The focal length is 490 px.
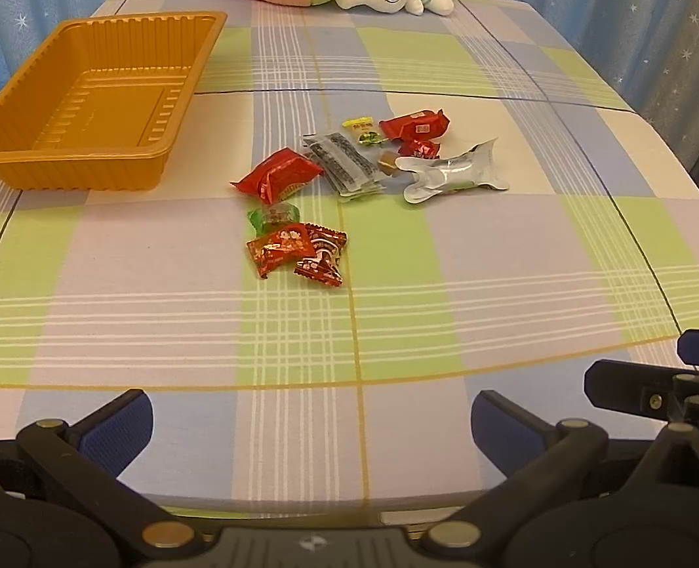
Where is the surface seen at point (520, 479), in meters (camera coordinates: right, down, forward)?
(0.029, 0.033, 0.074)

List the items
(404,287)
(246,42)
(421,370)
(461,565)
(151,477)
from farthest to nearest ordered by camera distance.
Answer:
(246,42) > (404,287) > (421,370) > (151,477) > (461,565)

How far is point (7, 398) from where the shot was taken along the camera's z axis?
266 mm

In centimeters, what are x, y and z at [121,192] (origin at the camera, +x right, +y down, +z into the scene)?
(-19.9, -8.0, 39.0)

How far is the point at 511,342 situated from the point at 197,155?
31.8 cm

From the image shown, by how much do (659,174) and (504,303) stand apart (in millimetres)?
332

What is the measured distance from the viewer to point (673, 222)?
17.76 inches

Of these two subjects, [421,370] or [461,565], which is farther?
[421,370]

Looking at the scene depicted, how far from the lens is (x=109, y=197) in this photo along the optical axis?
38.6cm

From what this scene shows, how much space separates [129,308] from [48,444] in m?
0.263

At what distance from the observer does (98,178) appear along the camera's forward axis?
369mm

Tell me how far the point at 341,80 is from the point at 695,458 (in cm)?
54.0

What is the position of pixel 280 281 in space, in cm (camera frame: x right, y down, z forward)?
(-5.0, -0.2, 35.3)

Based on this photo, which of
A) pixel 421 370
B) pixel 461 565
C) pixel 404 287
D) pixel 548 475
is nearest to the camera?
pixel 461 565

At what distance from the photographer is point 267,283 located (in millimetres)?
351

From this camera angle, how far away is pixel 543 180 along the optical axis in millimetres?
462

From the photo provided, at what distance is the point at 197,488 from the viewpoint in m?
0.256

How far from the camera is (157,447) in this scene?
26.7 cm

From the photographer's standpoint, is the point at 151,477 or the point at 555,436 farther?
the point at 151,477

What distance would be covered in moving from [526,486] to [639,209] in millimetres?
489

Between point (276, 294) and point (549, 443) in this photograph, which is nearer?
point (549, 443)

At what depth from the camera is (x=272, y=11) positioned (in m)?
0.646

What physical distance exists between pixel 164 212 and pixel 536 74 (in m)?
0.534
